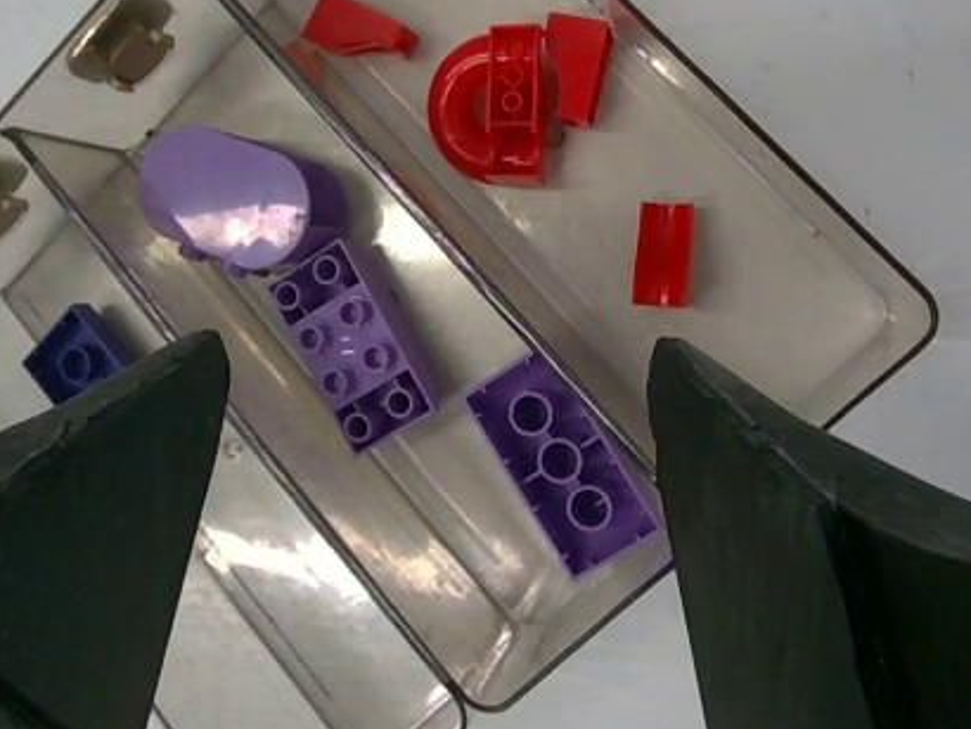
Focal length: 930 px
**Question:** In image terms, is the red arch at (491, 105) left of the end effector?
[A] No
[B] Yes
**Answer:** [A] No

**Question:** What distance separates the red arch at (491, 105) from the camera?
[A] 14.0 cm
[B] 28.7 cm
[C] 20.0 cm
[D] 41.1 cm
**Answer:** [B] 28.7 cm

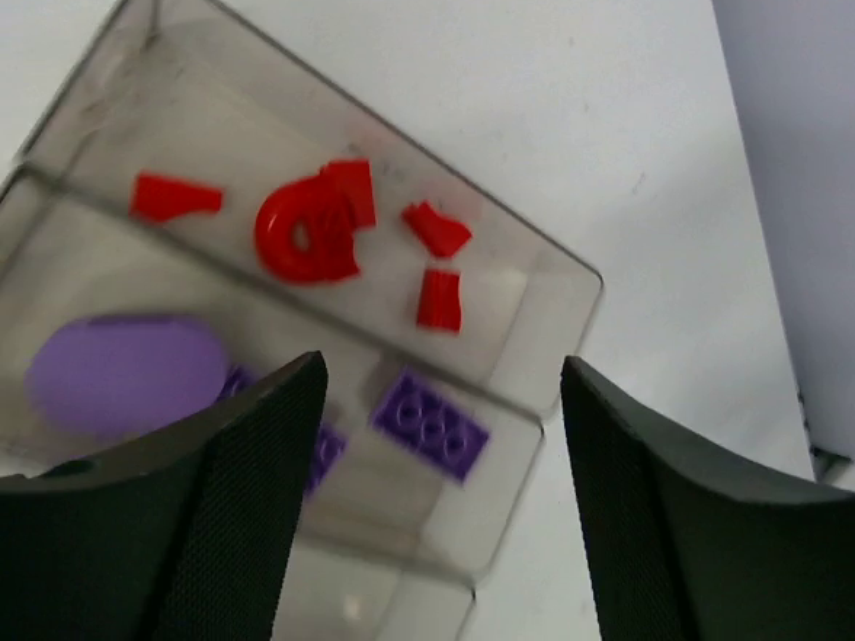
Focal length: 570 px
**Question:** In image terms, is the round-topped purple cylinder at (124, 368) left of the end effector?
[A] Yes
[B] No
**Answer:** [A] Yes

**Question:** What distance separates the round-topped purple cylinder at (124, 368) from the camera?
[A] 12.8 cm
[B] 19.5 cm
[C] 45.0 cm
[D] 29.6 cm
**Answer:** [B] 19.5 cm

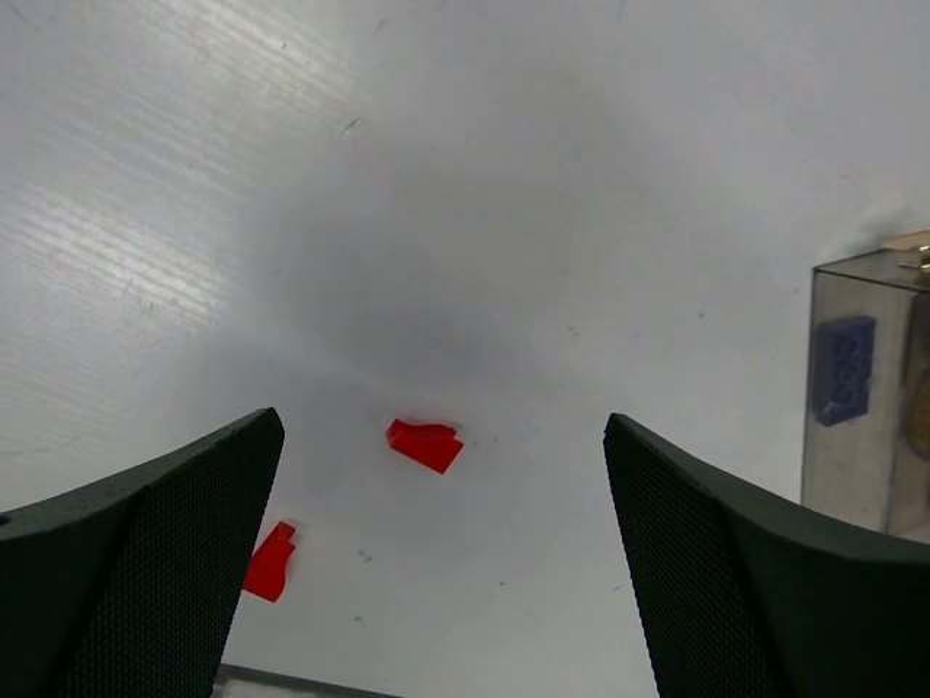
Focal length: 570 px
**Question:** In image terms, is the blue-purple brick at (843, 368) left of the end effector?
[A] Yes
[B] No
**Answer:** [B] No

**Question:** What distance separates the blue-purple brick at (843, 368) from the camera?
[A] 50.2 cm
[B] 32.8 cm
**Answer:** [B] 32.8 cm

